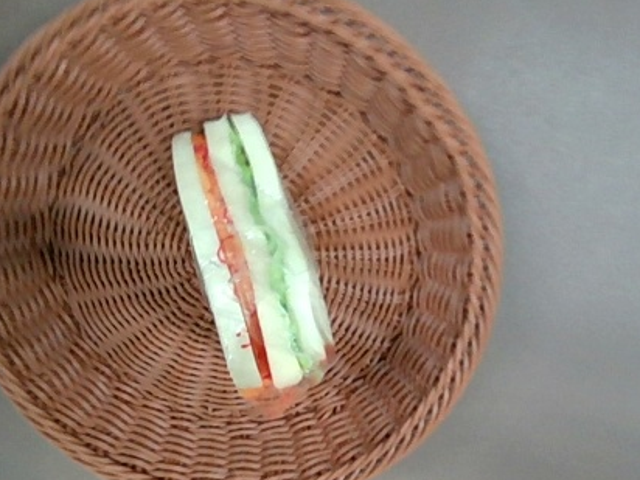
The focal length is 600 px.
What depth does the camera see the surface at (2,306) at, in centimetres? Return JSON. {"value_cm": 33.5}
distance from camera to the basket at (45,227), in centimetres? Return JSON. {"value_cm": 35.5}
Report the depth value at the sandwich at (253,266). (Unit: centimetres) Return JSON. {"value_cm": 27.0}
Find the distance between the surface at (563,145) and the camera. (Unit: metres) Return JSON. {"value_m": 0.357}
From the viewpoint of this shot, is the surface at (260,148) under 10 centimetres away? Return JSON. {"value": false}
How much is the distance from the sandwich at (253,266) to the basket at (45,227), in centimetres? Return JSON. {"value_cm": 15.8}
